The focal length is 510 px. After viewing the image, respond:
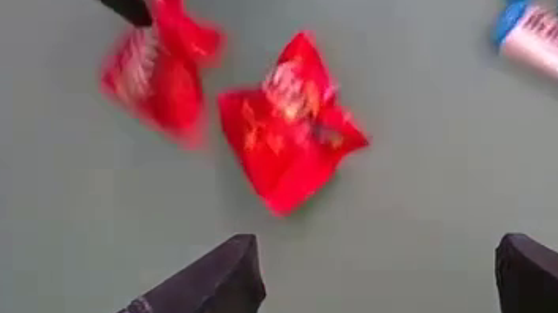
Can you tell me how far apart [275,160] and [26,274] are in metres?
0.141

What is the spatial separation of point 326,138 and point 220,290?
17.4 centimetres

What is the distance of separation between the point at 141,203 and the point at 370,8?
0.162 meters

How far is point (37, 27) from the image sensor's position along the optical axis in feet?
1.068

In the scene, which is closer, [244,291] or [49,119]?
[244,291]

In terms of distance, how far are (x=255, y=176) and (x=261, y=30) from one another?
9.2 centimetres

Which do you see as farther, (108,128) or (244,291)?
(108,128)

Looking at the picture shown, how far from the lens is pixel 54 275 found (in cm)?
27.0

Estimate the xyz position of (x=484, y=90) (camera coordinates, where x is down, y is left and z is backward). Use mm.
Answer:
(-34, -106, -256)

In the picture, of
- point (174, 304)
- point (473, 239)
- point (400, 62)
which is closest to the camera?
point (174, 304)

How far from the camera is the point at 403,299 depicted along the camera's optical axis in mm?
231

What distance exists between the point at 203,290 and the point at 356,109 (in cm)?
20.0

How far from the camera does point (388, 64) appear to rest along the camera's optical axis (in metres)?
0.271

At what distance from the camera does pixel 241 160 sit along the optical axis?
0.258 metres

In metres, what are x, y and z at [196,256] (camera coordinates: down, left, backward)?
(0.050, 0.040, -0.259)

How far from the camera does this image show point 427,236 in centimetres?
23.8

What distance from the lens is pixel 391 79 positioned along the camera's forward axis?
26.8cm

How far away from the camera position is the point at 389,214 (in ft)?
0.804

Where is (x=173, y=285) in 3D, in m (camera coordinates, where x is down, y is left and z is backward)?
(0.020, 0.016, -0.080)

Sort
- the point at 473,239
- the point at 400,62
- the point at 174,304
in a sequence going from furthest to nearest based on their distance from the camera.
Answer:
the point at 400,62, the point at 473,239, the point at 174,304

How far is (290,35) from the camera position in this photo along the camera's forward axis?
289mm

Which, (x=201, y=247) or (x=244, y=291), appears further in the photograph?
(x=201, y=247)

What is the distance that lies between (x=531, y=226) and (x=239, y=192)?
0.144 metres
